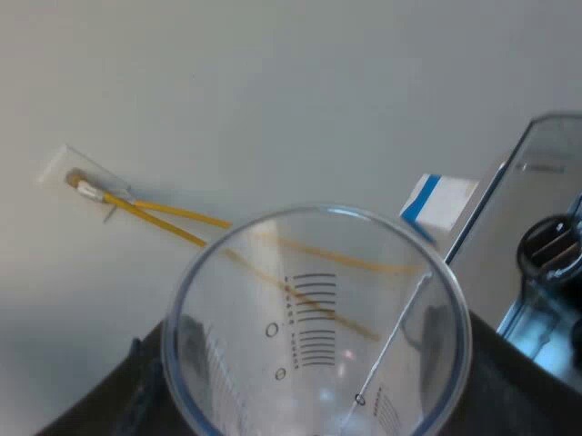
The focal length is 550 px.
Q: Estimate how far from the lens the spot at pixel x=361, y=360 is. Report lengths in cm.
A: 14.8 cm
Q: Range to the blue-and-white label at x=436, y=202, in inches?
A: 29.9 in
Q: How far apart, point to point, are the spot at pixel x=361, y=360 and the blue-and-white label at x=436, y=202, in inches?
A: 25.3 in
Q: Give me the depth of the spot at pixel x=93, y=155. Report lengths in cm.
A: 90.4 cm
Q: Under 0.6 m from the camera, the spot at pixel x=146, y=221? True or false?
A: false
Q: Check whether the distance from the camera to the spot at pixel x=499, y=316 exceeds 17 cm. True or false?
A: true
